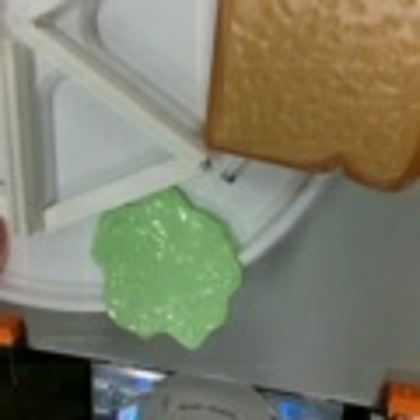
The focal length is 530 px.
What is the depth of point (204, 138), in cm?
21.0
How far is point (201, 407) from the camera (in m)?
0.479
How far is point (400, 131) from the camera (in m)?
0.182
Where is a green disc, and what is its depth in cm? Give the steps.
Pixel: (169, 267)
Edge pixels: (144, 196), (195, 349)
Span in the image = √((195 - 144)² + (349 - 196)²) = 161 px
Physical span ≈ 7.4 cm
Depth = focal length · physical span / span in the image = 530 · 7.4 / 161 = 24.4 cm
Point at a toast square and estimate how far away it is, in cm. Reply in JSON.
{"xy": [320, 89], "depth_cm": 18.6}
